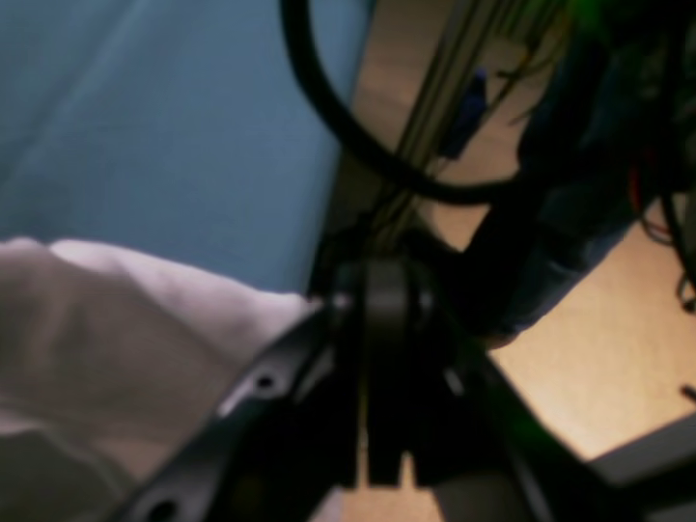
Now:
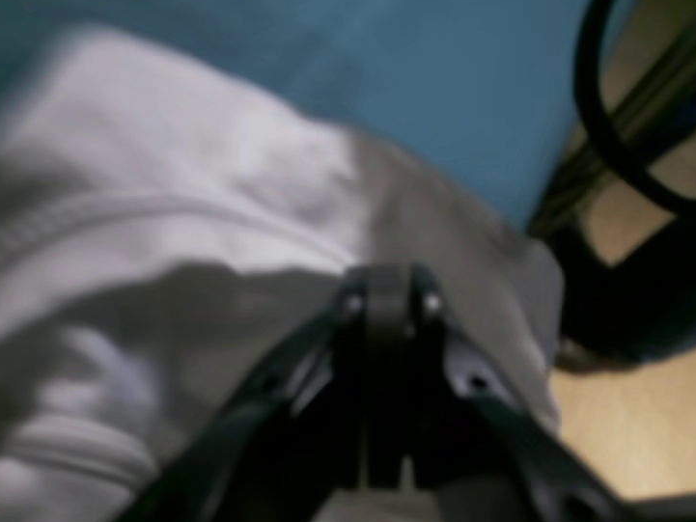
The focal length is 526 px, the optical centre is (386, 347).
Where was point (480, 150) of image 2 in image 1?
[241, 192]
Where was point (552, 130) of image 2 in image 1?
[318, 152]
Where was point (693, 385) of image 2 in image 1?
[566, 335]
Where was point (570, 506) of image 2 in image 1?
on the gripper
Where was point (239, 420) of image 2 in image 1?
on the gripper
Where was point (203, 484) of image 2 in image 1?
on the gripper
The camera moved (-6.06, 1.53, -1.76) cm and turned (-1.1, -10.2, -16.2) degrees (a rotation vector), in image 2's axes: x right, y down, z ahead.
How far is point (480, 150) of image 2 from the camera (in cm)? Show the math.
Same point in image 1: (241, 192)
Lens distortion: small
Without the rotation = (241, 192) rotated by (1.1, 10.2, 16.2) degrees = (385, 164)
Disparity in x = 385 - 480 = -95 px
Pixels from centre = 385 - 386 = -1 px
Depth = (focal length * move right - pixels from centre * move ahead) / disparity = (526 * (-6.06) - (-1) * (-1.76)) / (-95) = (-3187.56 - 1.76) / (-95) = -3189.32 / (-95) = 33.6 cm
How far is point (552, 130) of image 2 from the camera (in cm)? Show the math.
Same point in image 1: (318, 152)
Lens distortion: small
Without the rotation = (318, 152) rotated by (1.1, 10.2, 16.2) degrees = (470, 142)
Disparity in x = 470 - 552 = -82 px
Pixels from centre = 470 - 386 = 84 px
Depth = (focal length * move right - pixels from centre * move ahead) / disparity = (526 * (-6.06) - 84 * (-1.76)) / (-82) = (-3187.56 - (-147.84)) / (-82) = -3039.72 / (-82) = 37.1 cm
